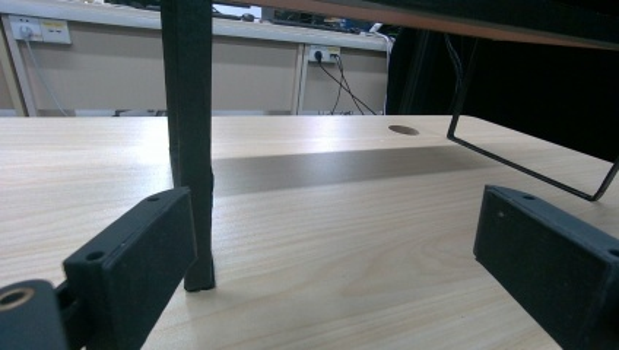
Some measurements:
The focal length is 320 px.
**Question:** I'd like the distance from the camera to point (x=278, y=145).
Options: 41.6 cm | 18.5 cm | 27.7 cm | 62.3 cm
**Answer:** 41.6 cm

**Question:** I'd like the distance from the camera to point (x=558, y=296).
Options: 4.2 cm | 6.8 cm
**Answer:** 6.8 cm

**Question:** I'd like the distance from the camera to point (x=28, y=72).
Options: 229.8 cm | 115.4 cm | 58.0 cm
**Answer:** 115.4 cm

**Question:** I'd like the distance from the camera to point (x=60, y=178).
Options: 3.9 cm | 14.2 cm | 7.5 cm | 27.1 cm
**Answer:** 27.1 cm

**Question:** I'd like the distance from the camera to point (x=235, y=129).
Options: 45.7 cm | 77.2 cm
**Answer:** 45.7 cm

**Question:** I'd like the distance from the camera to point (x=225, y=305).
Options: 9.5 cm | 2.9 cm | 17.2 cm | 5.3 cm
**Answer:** 17.2 cm

